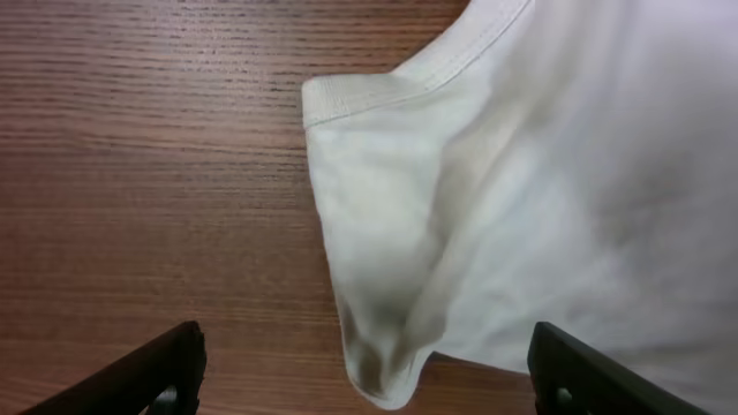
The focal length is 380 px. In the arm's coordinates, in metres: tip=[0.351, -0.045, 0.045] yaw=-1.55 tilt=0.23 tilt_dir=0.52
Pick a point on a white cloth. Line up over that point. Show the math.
White cloth: pixel (524, 165)
Where the gripper would land: (382, 263)
Error right in the picture ≈ 0.049 m
Error up in the picture ≈ 0.039 m
Picture right, in the arm's axes = (cos(yaw), sin(yaw)) = (cos(-1.55), sin(-1.55)) = (0.021, -1.000)
Picture up, in the arm's axes = (-sin(yaw), cos(yaw)) = (1.000, 0.021)
Move = error right * picture right + error up * picture up = 0.049 * (0.021, -1.000) + 0.039 * (1.000, 0.021) = (0.040, -0.048) m
Target = tip + move = (0.351, -0.045) + (0.040, -0.048) = (0.391, -0.093) m
Distance to move = sqrt(0.040^2 + (-0.048)^2) = 0.062 m
Already lined up (within 0.02 m)? 0.062 >= 0.02, so no
